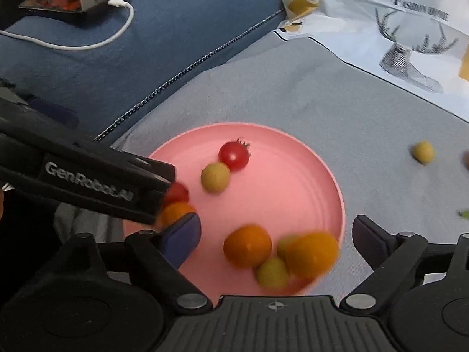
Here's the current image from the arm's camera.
Toward the orange @ 248,244, how far does the green fruit @ 217,175 need to go in each camera direction: left/right, up/down, forward/back? Report lengths in inches. No need to be exact. Use signs: + is right and down and forward.
(+1, +2, -2)
Is the width of the green fruit @ 217,175 smaller than 2 in? Reply YES or NO.
YES
quick one: in the image, would the pink plate @ 284,190 go down or up to get to the orange @ 248,244?
down
